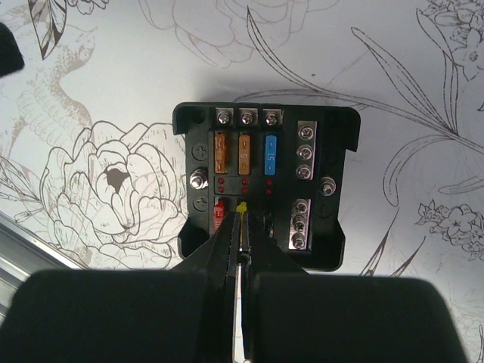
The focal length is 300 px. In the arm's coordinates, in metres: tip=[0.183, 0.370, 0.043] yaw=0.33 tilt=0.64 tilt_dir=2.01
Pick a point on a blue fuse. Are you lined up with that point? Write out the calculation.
Blue fuse: at (271, 139)
Where the gripper would land if lowered vertically: (240, 197)
Gap right in the picture ≈ 0.019 m
Gap up in the picture ≈ 0.039 m
Picture right, in the arm's axes = (cos(yaw), sin(yaw)) = (cos(0.33), sin(0.33)) = (0.946, 0.324)
Picture up, in the arm's axes = (-sin(yaw), cos(yaw)) = (-0.324, 0.946)
Move = gap right * picture right + gap up * picture up = 0.019 * (0.946, 0.324) + 0.039 * (-0.324, 0.946) = (0.005, 0.043) m
Goal = tip + move = (0.183, 0.370) + (0.005, 0.043) = (0.188, 0.413) m
Length of the move = sqrt(0.005^2 + 0.043^2) = 0.043 m
Lined up (within 0.02 m)? 0.043 >= 0.02, so no
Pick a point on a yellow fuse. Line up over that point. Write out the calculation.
Yellow fuse: at (244, 139)
Where the gripper would land if lowered vertically: (240, 197)
Gap right in the picture ≈ 0.005 m
Gap up in the picture ≈ 0.039 m
Picture right, in the arm's axes = (cos(yaw), sin(yaw)) = (cos(0.33), sin(0.33)) = (0.946, 0.324)
Picture up, in the arm's axes = (-sin(yaw), cos(yaw)) = (-0.324, 0.946)
Move = gap right * picture right + gap up * picture up = 0.005 * (0.946, 0.324) + 0.039 * (-0.324, 0.946) = (-0.008, 0.039) m
Goal = tip + move = (0.183, 0.370) + (-0.008, 0.039) = (0.175, 0.409) m
Length of the move = sqrt((-0.008)^2 + 0.039^2) = 0.040 m
Lined up before moving (within 0.02 m)? 0.040 >= 0.02, so no
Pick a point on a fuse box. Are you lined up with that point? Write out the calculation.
Fuse box: at (271, 159)
Where the gripper would land if lowered vertically: (240, 197)
Gap right in the picture ≈ 0.019 m
Gap up in the picture ≈ 0.030 m
Picture right, in the arm's axes = (cos(yaw), sin(yaw)) = (cos(0.33), sin(0.33)) = (0.946, 0.324)
Picture up, in the arm's axes = (-sin(yaw), cos(yaw)) = (-0.324, 0.946)
Move = gap right * picture right + gap up * picture up = 0.019 * (0.946, 0.324) + 0.030 * (-0.324, 0.946) = (0.008, 0.035) m
Goal = tip + move = (0.183, 0.370) + (0.008, 0.035) = (0.191, 0.405) m
Length of the move = sqrt(0.008^2 + 0.035^2) = 0.036 m
Lined up (within 0.02 m)? 0.036 >= 0.02, so no
